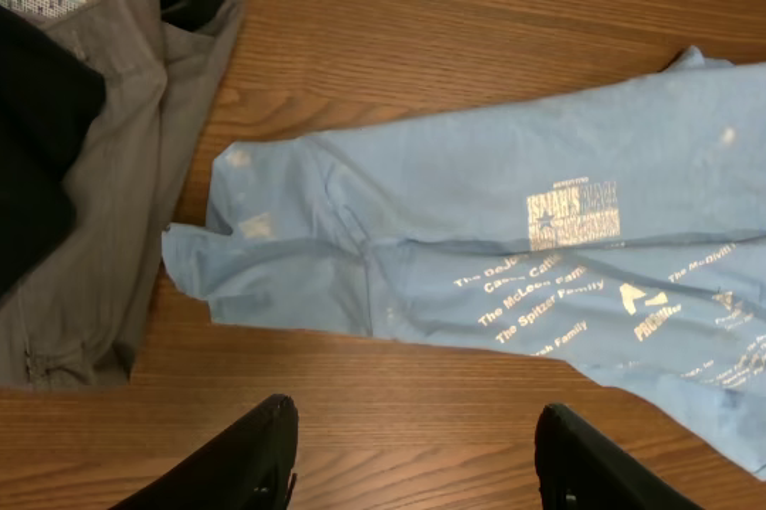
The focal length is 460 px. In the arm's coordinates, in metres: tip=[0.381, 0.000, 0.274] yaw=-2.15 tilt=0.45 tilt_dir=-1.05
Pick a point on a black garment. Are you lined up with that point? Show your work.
Black garment: pixel (36, 94)
Spot straight below the gripper: (341, 278)
Error right in the picture ≈ -0.160 m
Error up in the picture ≈ 0.106 m
Picture right, in the arm's axes = (cos(yaw), sin(yaw)) = (cos(-2.15), sin(-2.15)) = (-0.547, -0.837)
Picture up, in the arm's axes = (-sin(yaw), cos(yaw)) = (0.837, -0.547)
Move = error right × picture right + error up × picture up = -0.160 × (-0.547, -0.837) + 0.106 × (0.837, -0.547) = (0.176, 0.076) m
New position = tip + move = (0.381, 0.000) + (0.176, 0.076) = (0.557, 0.076) m
Distance to move = √(0.176² + 0.076²) = 0.192 m
Lined up (within 0.02 m)? 0.192 ≥ 0.02, so no
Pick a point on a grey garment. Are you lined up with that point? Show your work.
Grey garment: pixel (57, 340)
Spot straight below the gripper: (341, 278)
Error right in the picture ≈ -0.166 m
Error up in the picture ≈ -0.027 m
Picture right, in the arm's axes = (cos(yaw), sin(yaw)) = (cos(-2.15), sin(-2.15)) = (-0.547, -0.837)
Picture up, in the arm's axes = (-sin(yaw), cos(yaw)) = (0.837, -0.547)
Move = error right × picture right + error up × picture up = -0.166 × (-0.547, -0.837) + (-0.027) × (0.837, -0.547) = (0.068, 0.154) m
New position = tip + move = (0.381, 0.000) + (0.068, 0.154) = (0.449, 0.154) m
Distance to move = √(0.068² + 0.154²) = 0.168 m
Lined up (within 0.02 m)? 0.168 ≥ 0.02, so no
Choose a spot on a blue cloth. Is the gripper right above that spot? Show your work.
Blue cloth: pixel (614, 228)
Spot straight below the gripper: (341, 278)
Error right in the picture ≈ 0.246 m
Error up in the picture ≈ 0.042 m
Picture right, in the arm's axes = (cos(yaw), sin(yaw)) = (cos(-2.15), sin(-2.15)) = (-0.547, -0.837)
Picture up, in the arm's axes = (-sin(yaw), cos(yaw)) = (0.837, -0.547)
Move = error right × picture right + error up × picture up = 0.246 × (-0.547, -0.837) + 0.042 × (0.837, -0.547) = (-0.099, -0.229) m
New position = tip + move = (0.381, 0.000) + (-0.099, -0.229) = (0.282, -0.229) m
Distance to move = √((-0.099)² + (-0.229)²) = 0.249 m
Lined up (within 0.02 m)? 0.249 ≥ 0.02, so no
